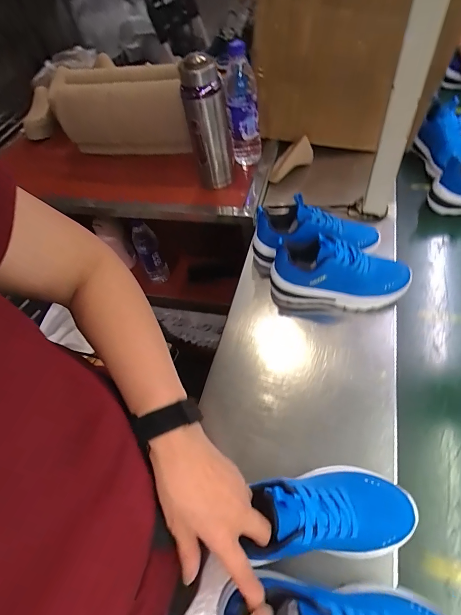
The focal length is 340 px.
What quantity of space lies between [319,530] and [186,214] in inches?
23.44

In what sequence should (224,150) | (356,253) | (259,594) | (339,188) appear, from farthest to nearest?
(339,188), (224,150), (356,253), (259,594)

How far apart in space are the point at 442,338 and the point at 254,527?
42.4 centimetres

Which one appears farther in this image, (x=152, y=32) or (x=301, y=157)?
(x=152, y=32)

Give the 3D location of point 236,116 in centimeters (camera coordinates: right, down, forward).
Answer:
(1.3, -39.8, 71.4)

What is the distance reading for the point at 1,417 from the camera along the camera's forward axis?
0.636ft

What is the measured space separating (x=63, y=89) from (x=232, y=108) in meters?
0.436

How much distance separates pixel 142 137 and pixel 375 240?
0.618 meters

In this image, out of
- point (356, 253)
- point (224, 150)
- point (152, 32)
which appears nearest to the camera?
point (356, 253)

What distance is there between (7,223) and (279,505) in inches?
12.72

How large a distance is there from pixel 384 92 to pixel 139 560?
3.036ft

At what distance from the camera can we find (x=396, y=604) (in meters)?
0.321

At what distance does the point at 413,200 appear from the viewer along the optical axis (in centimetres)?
74.7

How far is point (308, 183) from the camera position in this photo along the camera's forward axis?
84.2 centimetres

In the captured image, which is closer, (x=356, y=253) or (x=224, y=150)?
(x=356, y=253)

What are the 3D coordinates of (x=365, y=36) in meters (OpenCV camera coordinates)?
(0.281, -0.563, 0.711)

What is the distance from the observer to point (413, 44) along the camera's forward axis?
1.654 ft

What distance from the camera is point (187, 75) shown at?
0.592m

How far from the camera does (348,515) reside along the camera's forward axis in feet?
1.118

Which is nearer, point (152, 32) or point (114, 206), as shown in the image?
point (114, 206)

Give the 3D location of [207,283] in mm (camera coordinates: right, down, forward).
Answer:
(-71, -74, 1077)

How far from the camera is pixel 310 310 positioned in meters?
0.586

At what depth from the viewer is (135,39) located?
5.614 feet
